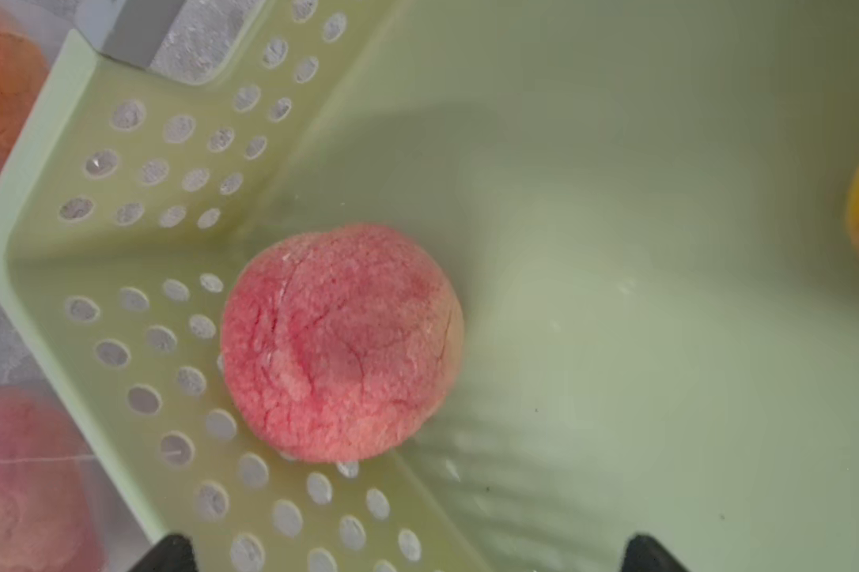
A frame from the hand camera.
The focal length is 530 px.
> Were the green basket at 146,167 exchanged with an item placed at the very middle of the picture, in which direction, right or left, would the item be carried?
Left.
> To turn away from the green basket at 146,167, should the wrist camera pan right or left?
Right.
